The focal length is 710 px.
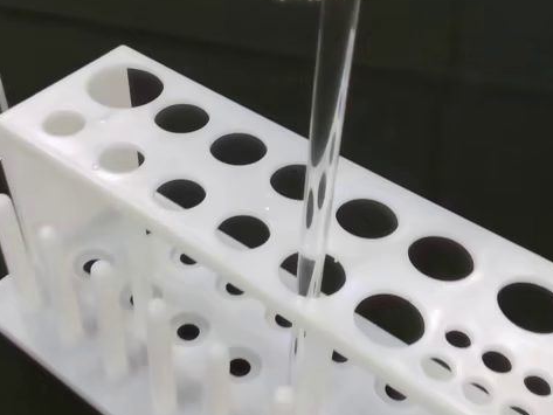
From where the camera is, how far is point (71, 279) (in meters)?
0.28

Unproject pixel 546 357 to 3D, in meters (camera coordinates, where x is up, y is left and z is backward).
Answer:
(-0.043, -0.078, -0.207)

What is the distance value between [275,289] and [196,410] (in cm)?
8.6

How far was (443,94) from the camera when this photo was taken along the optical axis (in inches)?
17.84

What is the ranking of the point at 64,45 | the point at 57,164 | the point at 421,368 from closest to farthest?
the point at 421,368
the point at 57,164
the point at 64,45

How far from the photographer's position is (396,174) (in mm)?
397

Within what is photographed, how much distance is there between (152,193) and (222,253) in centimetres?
3.8

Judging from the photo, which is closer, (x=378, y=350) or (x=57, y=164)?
(x=378, y=350)

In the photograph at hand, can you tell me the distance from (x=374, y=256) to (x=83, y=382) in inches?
5.29

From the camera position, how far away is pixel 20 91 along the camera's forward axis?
0.43 meters

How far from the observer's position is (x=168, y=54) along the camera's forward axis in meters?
0.47

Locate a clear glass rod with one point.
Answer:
(324,149)

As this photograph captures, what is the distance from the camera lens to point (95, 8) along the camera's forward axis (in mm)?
503

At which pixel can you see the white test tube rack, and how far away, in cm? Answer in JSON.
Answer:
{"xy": [271, 294], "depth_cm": 21.9}

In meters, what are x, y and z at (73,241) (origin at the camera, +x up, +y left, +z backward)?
(-0.016, 0.096, -0.334)

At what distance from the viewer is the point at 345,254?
232 mm

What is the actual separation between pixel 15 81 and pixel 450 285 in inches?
12.55

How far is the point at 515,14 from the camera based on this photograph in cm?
52.7

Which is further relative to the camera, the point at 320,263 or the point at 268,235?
the point at 268,235
